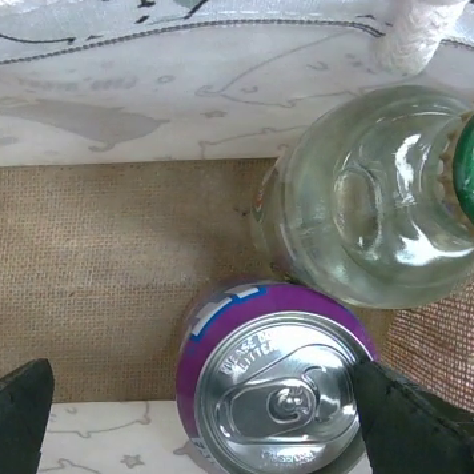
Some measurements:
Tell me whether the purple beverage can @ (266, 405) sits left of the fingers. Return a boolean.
false
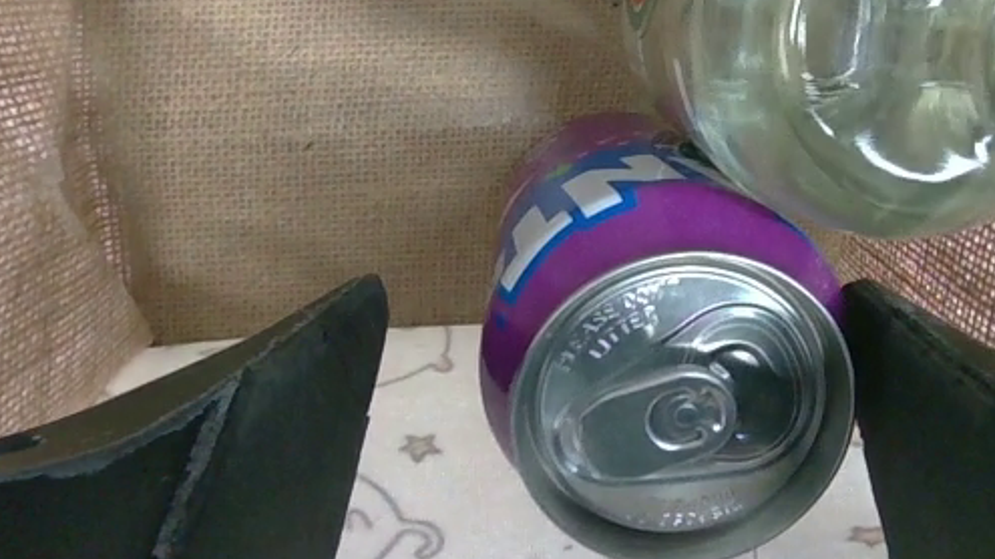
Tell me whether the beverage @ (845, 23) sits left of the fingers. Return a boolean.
false
